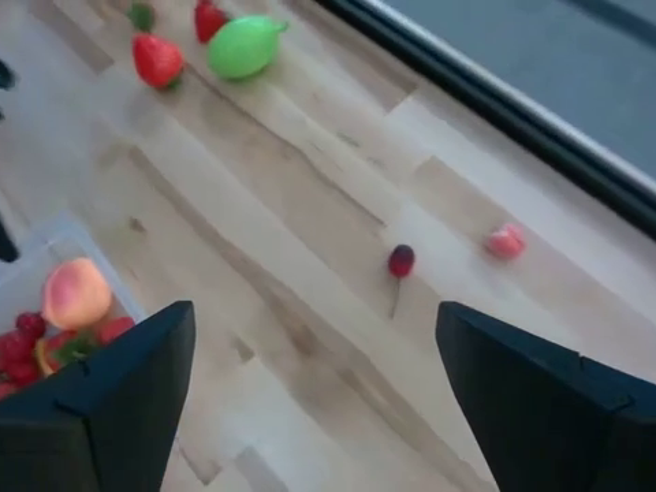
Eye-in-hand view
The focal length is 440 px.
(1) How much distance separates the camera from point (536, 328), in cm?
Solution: 33.4 cm
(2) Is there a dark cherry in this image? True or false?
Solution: true
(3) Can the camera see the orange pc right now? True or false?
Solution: false
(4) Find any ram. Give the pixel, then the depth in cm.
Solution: The camera can't see the ram from here.
